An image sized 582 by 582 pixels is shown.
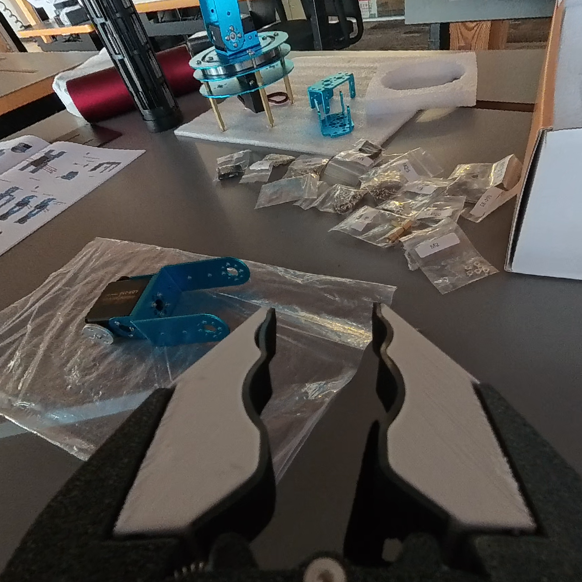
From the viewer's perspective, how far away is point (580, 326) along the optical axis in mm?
184

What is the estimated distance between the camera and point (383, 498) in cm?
6.7

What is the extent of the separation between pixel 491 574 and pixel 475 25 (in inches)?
111.30

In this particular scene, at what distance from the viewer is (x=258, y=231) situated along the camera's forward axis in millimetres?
338

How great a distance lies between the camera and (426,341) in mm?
105

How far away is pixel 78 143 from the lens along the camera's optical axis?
0.647 meters

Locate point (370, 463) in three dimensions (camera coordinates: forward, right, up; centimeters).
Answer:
(16.2, 3.9, -8.4)

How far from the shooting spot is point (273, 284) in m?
0.279

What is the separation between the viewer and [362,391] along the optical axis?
0.192 m

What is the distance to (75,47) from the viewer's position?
9.473 feet

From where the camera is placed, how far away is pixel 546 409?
156mm

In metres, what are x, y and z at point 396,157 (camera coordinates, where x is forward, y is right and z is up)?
(0.349, 0.100, 0.116)

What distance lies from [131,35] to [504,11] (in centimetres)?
100.7

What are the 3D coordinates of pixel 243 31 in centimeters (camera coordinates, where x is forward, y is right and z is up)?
(47.4, -4.7, 28.3)
